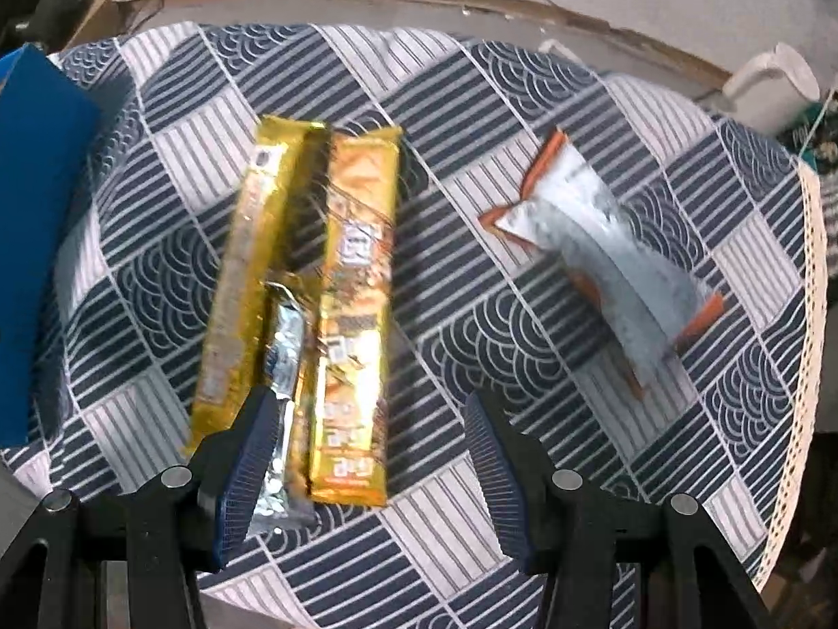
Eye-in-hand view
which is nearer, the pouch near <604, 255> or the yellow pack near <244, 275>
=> Closer: the pouch
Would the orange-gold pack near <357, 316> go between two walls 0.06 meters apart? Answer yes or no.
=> Yes.
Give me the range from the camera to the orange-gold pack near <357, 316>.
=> I'd say 0.225 meters.
